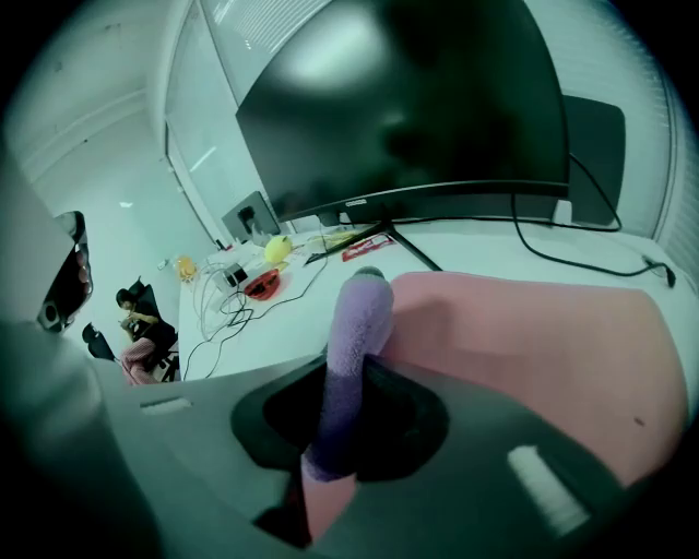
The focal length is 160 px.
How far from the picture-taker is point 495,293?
6.69 inches

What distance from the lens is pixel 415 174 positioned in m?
0.21

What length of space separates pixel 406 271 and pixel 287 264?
0.34 m

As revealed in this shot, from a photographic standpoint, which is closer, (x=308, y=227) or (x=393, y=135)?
(x=393, y=135)

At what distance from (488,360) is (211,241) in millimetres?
2934

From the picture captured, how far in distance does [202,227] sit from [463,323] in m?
2.92

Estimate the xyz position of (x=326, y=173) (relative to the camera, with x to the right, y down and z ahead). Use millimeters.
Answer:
(-43, -202, 293)

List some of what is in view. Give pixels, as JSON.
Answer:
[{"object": "purple cloth", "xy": [359, 310]}]

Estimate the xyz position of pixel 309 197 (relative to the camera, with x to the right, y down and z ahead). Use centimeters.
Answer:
(-8.9, -18.3, 35.7)

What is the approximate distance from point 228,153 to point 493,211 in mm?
1143

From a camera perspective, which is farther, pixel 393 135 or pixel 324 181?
pixel 324 181

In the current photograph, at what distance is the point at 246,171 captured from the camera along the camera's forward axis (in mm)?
668

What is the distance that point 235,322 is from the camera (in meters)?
0.33

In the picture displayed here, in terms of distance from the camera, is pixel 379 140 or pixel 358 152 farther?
pixel 358 152

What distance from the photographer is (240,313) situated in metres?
0.35

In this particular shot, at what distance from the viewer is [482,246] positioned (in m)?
0.25

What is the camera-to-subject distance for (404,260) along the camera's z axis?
0.971 feet

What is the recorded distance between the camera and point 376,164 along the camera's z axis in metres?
0.23
